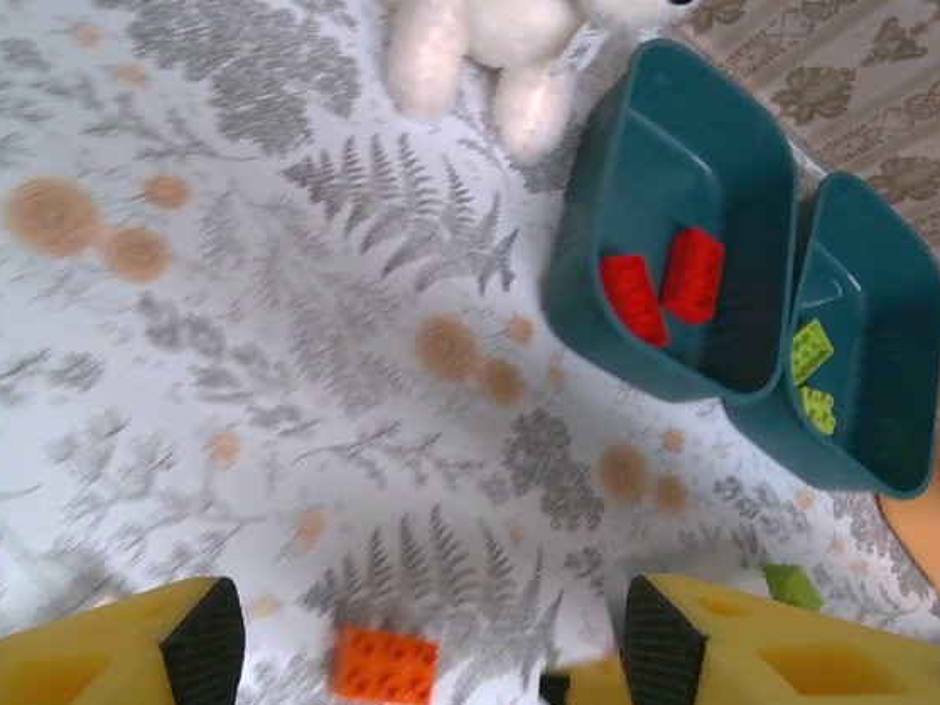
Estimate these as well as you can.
Question: Which answer, right or left, is the true side of the gripper where the red lego seen at x=694, y=272 sits in the camera view?
Answer: right

Question: Is 'go left' good advice for getting the gripper to the light green lego seen at x=792, y=587, judging by the camera view?
Answer: no

Question: Which of the light green lego seen at x=792, y=587 or the red lego seen at x=694, y=272 would a wiper moving upward from the image's bottom border reach sooner?
Answer: the light green lego

